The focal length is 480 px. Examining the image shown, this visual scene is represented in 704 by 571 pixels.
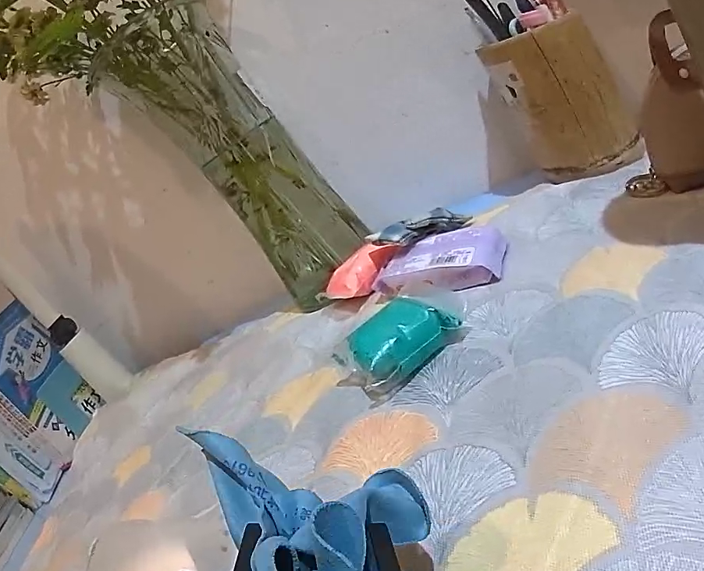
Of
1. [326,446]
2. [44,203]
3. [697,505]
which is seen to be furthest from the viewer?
[44,203]

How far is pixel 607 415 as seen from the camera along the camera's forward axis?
0.153 metres

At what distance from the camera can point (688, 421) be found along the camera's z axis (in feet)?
0.423

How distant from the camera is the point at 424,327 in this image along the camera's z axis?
24.4 centimetres

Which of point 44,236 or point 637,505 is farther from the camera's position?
point 44,236

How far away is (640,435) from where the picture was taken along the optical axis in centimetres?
13.7

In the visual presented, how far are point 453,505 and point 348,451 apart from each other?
0.075 meters

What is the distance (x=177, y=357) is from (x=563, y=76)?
49.3 cm

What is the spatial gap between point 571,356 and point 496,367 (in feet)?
0.123

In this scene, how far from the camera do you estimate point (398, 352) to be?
243mm

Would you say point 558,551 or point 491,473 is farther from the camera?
point 491,473

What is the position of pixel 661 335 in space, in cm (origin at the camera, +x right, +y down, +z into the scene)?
(12.5, 1.1, 16.7)

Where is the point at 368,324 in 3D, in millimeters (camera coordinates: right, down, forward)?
(9, 21, 265)

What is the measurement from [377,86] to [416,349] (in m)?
0.274

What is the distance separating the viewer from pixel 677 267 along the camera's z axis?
0.191m

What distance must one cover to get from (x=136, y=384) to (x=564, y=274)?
1.676 ft

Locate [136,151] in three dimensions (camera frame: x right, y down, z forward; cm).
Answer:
(-21.9, -15.4, 46.5)

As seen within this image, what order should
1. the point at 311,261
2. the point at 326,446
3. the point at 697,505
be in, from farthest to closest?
the point at 311,261, the point at 326,446, the point at 697,505

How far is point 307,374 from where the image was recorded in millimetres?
319

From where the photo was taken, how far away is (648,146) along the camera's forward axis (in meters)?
0.241

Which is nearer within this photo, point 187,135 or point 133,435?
point 187,135

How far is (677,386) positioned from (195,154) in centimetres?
36.5

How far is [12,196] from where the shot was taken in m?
0.495
